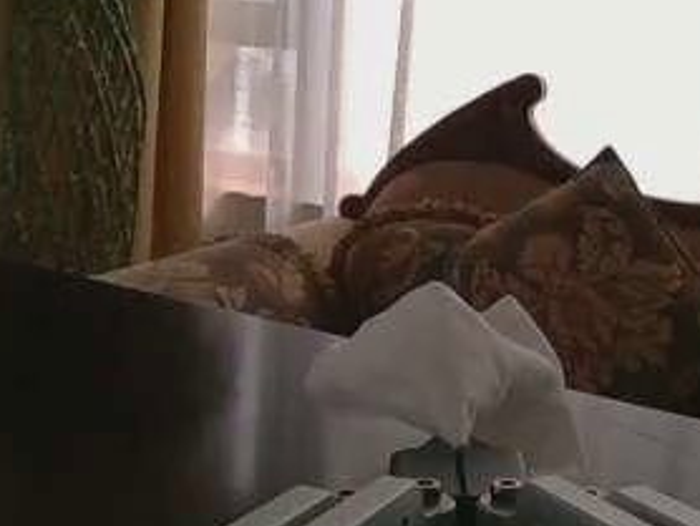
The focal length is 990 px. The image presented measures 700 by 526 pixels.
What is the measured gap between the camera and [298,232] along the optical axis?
1680 millimetres

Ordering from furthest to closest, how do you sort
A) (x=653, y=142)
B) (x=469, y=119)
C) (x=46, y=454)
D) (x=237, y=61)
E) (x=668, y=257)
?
1. (x=237, y=61)
2. (x=653, y=142)
3. (x=469, y=119)
4. (x=668, y=257)
5. (x=46, y=454)

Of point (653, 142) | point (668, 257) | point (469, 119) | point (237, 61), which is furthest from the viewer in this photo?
point (237, 61)

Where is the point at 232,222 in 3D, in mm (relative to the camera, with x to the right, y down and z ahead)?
(-323, -115, 2773)

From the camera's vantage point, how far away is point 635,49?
2119 millimetres

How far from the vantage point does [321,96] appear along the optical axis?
253.3cm

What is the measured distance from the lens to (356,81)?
247.3 centimetres

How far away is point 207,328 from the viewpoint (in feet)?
1.630

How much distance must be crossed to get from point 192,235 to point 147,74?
45.0 centimetres

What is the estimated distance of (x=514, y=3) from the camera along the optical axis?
2.234 meters

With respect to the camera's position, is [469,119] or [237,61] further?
[237,61]

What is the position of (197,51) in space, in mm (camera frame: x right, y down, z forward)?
(-401, -564, 2619)

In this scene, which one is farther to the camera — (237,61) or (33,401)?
(237,61)

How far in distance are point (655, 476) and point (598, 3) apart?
195.8 cm

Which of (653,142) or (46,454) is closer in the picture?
(46,454)

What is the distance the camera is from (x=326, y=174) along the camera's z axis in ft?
8.372

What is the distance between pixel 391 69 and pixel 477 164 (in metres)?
0.795

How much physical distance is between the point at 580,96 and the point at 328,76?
25.89 inches

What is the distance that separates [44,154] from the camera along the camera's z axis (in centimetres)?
208.6

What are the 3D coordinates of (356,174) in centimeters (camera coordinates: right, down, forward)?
(2.0, -22.7, 251.2)

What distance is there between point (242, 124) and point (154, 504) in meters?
2.477

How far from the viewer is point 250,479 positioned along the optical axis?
33.7 centimetres

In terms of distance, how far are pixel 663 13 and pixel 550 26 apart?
256 millimetres
